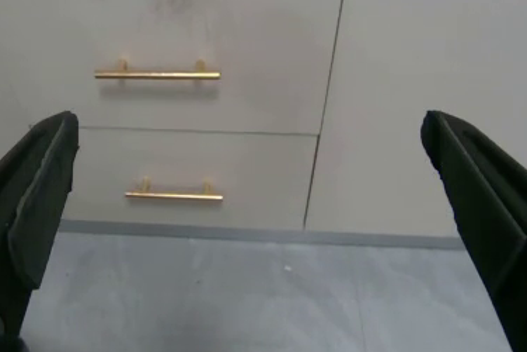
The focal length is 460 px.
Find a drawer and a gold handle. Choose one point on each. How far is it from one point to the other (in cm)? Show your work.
Drawer: pixel (244, 21), depth ≈ 49.3 cm
Gold handle: pixel (119, 73), depth ≈ 53.1 cm
Offset across the image ≈ 15.0 cm
Depth offset = 53.1 − 49.3 = 3.8 cm
Straight-line distance = √(offset across the image² + depth offset²) = √(15.0² + 3.8²) = 15.5 cm
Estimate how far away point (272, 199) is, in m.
0.69
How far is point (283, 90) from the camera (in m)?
0.55
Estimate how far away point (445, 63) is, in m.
0.52
